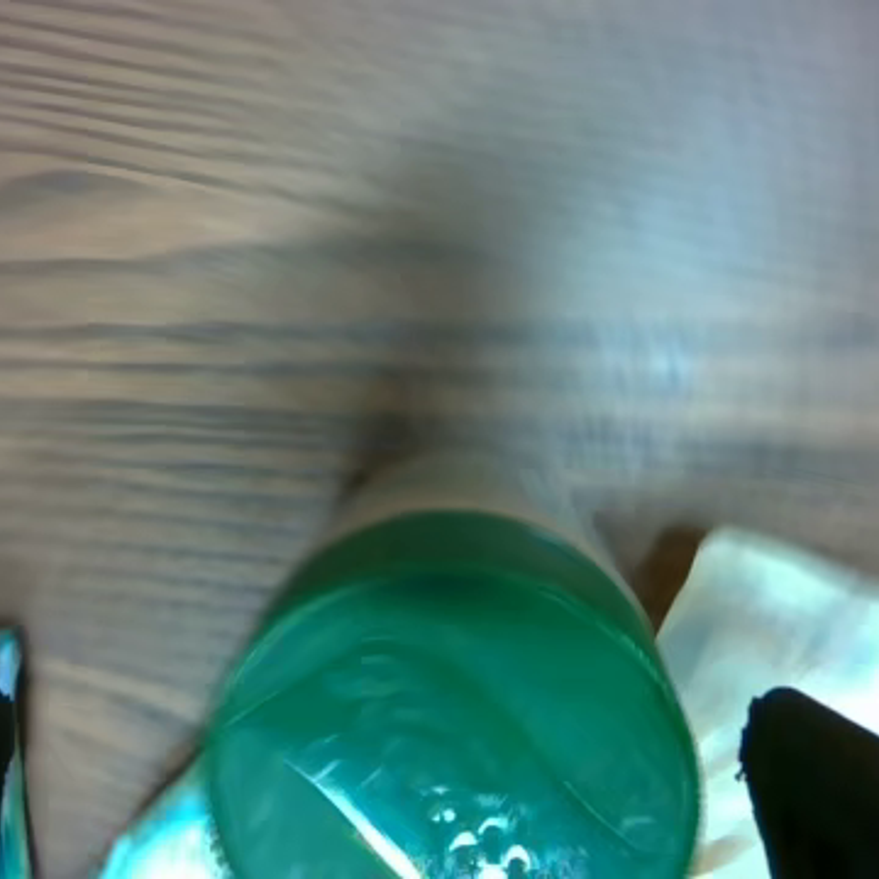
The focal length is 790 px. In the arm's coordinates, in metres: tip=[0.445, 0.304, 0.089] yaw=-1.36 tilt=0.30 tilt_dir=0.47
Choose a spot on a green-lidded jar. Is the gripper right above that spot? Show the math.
Green-lidded jar: pixel (445, 736)
Spot straight below the gripper: (391, 726)
Gap right in the picture ≈ 0.006 m
Gap up in the picture ≈ 0.004 m
Picture right, in the arm's axes = (cos(yaw), sin(yaw)) = (cos(-1.36), sin(-1.36)) = (0.209, -0.978)
Picture up, in the arm's axes = (-sin(yaw), cos(yaw)) = (0.978, 0.209)
Move = gap right · picture right + gap up · picture up = 0.006 · (0.209, -0.978) + 0.004 · (0.978, 0.209) = (0.005, -0.005) m
Target = tip + move = (0.445, 0.304) + (0.005, -0.005) = (0.450, 0.299) m
Distance to move = √(0.005² + (-0.005)²) = 0.007 m
Lined up (within 0.02 m)? 0.007 < 0.02, so yes
